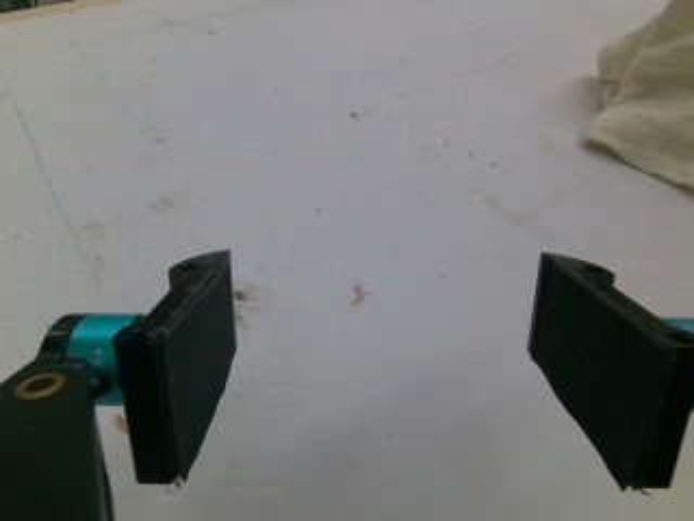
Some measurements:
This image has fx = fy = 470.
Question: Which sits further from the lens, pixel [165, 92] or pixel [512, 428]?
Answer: Pixel [165, 92]

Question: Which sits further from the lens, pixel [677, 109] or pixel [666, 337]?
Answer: Pixel [677, 109]

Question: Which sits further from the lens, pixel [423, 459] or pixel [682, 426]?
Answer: Pixel [423, 459]

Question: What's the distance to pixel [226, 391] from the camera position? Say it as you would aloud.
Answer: Seventeen centimetres

